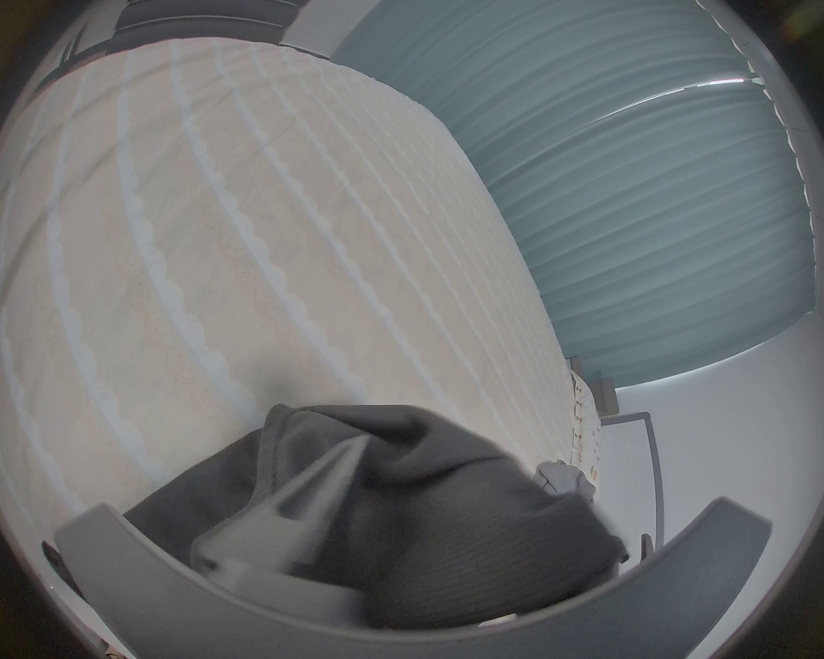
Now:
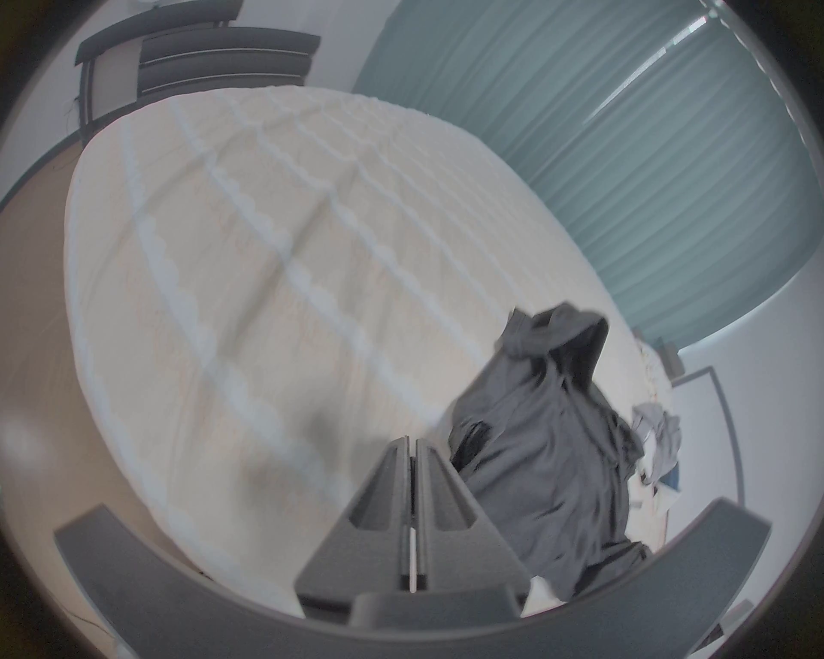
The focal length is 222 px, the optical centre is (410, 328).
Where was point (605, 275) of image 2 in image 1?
[556, 297]
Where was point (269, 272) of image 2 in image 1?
out of view
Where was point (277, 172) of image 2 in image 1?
out of view
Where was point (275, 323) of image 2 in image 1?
out of view
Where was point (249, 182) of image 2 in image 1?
out of view
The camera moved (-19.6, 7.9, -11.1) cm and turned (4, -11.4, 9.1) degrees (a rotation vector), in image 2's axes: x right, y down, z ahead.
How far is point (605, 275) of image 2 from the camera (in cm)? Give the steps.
Match in image 1: (556, 297)
Lens distortion: too large to triangulate
Estimated depth ~ 117.6 cm
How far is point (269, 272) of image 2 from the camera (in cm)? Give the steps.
Match in image 1: out of view, so can't triangulate
Estimated depth ~ 13.1 cm
